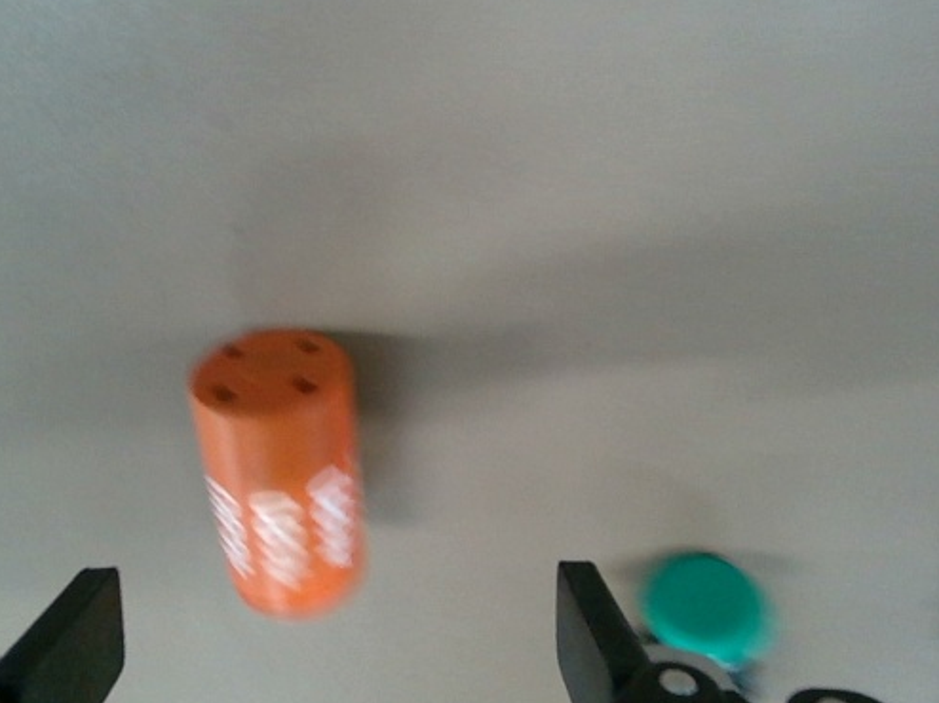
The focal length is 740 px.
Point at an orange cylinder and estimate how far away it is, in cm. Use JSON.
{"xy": [272, 394], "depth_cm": 20.2}
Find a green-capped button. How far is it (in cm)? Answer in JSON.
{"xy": [702, 607], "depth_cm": 24.0}
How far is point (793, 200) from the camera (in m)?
0.19
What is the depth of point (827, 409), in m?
0.22
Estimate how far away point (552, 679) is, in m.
0.29
